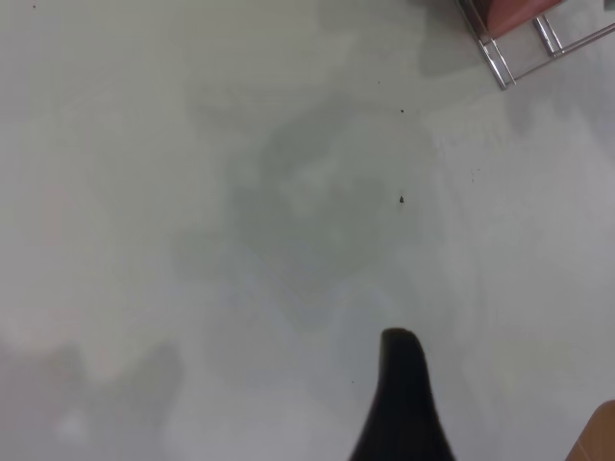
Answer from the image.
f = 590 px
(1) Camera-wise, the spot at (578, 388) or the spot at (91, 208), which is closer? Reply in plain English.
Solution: Of the spot at (578, 388) and the spot at (91, 208), nearest the camera position is the spot at (91, 208).
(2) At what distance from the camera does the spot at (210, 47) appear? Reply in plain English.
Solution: The spot at (210, 47) sits 34.3 cm from the camera.
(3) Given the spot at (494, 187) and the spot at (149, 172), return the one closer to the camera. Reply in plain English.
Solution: Between the spot at (494, 187) and the spot at (149, 172), the one that comes first in depth is the spot at (149, 172).
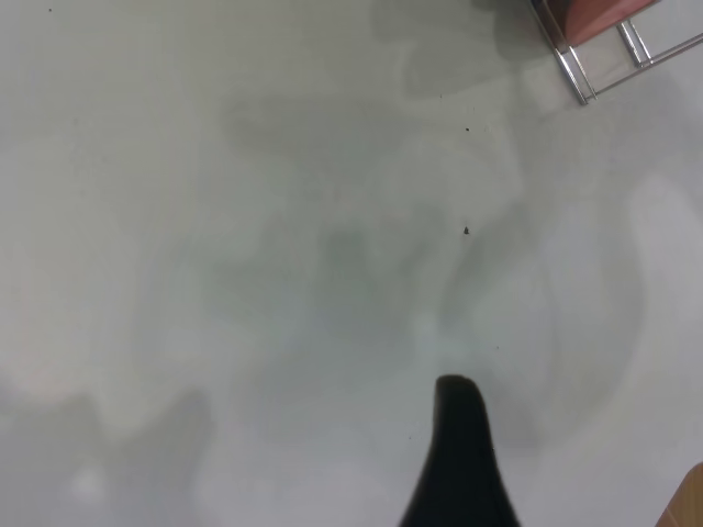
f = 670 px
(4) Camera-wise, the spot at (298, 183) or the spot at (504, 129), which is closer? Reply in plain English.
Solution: Of the spot at (298, 183) and the spot at (504, 129), nearest the camera position is the spot at (298, 183).
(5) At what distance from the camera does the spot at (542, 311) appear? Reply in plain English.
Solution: The spot at (542, 311) sits 41.7 cm from the camera.
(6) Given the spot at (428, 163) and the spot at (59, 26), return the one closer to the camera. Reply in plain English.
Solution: Between the spot at (428, 163) and the spot at (59, 26), the one that comes first in depth is the spot at (59, 26).
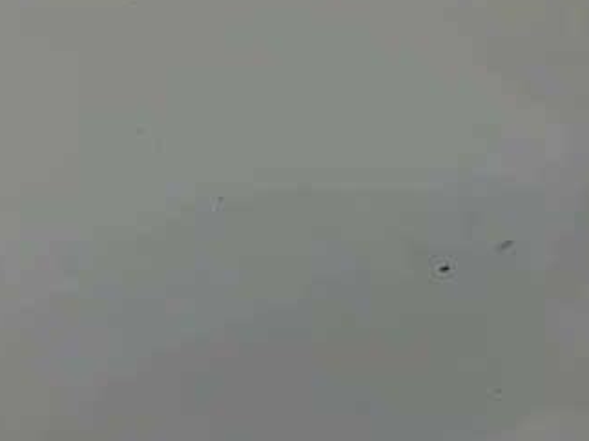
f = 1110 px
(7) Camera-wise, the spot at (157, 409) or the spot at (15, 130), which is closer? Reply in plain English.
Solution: Of the spot at (157, 409) and the spot at (15, 130), nearest the camera position is the spot at (157, 409).
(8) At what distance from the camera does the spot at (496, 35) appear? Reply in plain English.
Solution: The spot at (496, 35) sits 52.6 cm from the camera.
